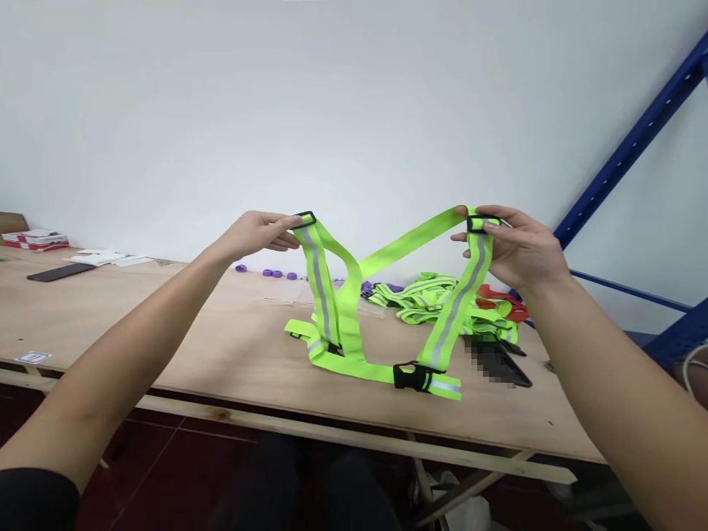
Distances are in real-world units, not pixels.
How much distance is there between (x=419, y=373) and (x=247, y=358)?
304mm

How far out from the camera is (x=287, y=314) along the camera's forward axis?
0.638 meters

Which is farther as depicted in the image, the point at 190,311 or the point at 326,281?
the point at 326,281

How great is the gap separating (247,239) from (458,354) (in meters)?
0.702

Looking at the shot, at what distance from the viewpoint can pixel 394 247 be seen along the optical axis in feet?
1.224

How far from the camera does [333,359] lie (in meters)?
0.437

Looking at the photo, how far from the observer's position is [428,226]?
1.165 ft

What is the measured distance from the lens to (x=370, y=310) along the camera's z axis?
746 millimetres

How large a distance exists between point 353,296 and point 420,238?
158 millimetres

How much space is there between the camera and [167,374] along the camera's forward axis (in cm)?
33.2

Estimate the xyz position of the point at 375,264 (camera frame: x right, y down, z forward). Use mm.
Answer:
(31, -3, 379)

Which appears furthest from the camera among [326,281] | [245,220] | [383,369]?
[383,369]

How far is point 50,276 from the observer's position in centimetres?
52.8

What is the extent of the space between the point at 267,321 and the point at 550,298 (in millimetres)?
527

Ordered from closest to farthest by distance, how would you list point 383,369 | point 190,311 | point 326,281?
1. point 190,311
2. point 326,281
3. point 383,369

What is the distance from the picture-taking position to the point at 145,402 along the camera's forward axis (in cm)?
39.6

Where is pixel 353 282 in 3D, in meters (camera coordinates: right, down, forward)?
(-0.003, 0.037, 0.394)

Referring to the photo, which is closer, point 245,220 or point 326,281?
point 245,220

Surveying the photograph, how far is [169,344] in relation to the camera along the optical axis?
0.687 ft

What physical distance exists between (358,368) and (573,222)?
92.4 centimetres

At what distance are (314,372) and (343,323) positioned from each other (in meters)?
0.150

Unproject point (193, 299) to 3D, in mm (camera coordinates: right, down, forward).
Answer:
(-180, 52, 226)

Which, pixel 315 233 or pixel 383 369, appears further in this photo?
pixel 383 369
